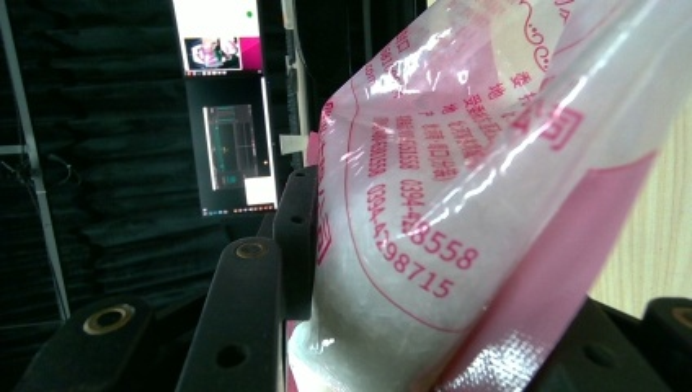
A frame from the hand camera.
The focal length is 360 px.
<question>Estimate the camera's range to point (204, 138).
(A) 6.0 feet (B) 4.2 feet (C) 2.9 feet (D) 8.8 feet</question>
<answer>A</answer>
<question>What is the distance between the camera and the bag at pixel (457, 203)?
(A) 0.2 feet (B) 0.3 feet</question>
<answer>A</answer>
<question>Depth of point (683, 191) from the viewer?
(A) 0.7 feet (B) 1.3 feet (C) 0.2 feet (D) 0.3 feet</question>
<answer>A</answer>
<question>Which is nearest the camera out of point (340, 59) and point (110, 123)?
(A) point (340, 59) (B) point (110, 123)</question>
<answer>A</answer>
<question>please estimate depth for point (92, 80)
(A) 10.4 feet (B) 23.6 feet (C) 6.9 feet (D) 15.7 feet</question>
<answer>C</answer>
